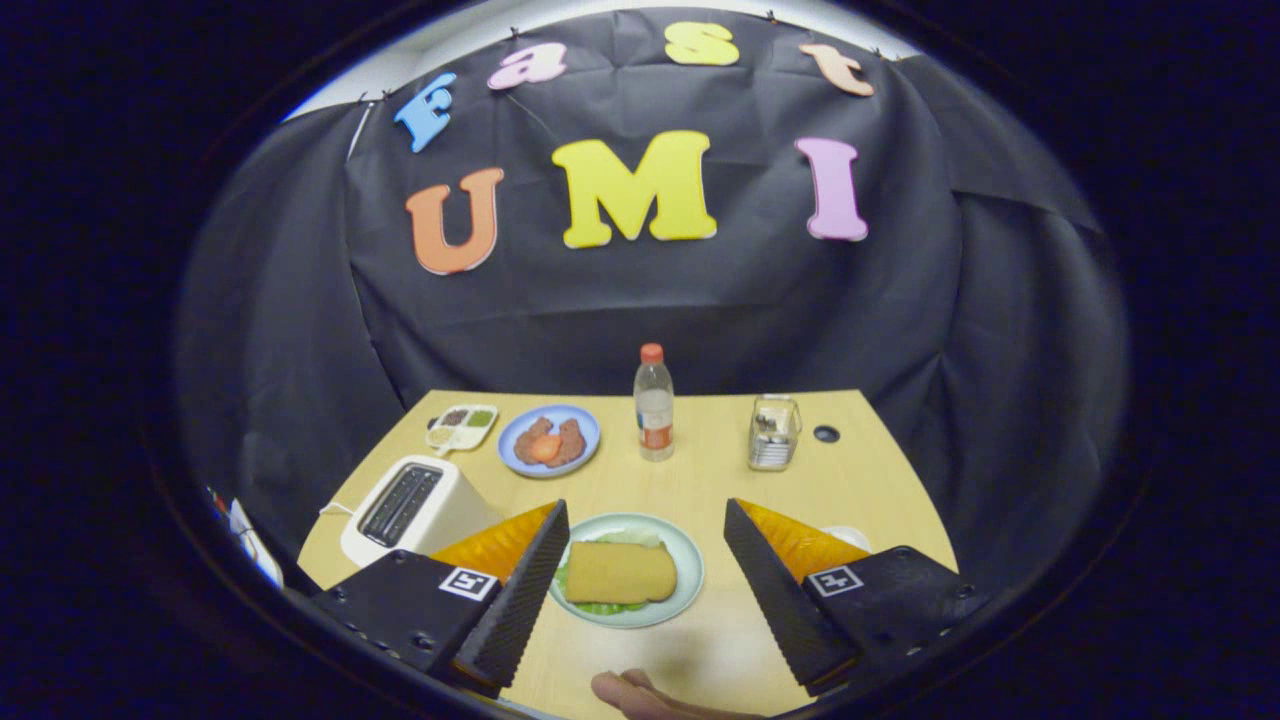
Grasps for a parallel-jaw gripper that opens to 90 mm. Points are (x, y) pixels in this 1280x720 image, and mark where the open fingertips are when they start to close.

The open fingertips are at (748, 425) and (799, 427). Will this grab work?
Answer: Yes

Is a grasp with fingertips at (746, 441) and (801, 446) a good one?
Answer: No

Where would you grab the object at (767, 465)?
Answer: [[748, 424], [800, 427]]

